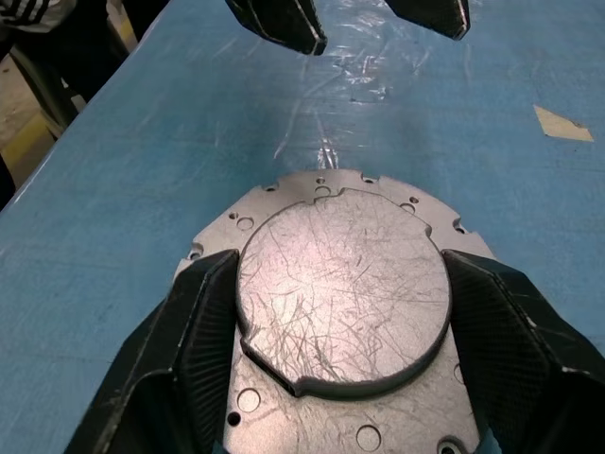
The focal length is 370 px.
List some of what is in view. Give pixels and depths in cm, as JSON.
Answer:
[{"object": "lid", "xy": [345, 288], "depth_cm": 8.9}]

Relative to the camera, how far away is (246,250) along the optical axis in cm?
9.8

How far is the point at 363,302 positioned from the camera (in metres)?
0.09

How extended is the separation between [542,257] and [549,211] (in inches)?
1.04

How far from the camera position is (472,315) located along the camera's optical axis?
0.273 feet

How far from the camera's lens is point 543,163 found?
0.579 feet

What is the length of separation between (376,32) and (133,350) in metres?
0.26

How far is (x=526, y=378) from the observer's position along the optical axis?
2.52 inches

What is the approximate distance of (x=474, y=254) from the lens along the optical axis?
9.5 centimetres

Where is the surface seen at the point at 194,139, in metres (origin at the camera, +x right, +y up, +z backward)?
(-0.052, 0.045, -0.191)

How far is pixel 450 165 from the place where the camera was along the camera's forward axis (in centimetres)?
17.6

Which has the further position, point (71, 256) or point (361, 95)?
point (361, 95)

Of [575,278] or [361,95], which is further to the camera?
[361,95]

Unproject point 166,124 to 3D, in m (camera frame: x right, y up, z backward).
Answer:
(-0.070, 0.056, -0.199)

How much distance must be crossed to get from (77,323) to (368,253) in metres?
0.11

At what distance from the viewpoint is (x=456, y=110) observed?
0.20 meters

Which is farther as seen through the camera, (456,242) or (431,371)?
(456,242)

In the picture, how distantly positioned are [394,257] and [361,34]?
0.21m
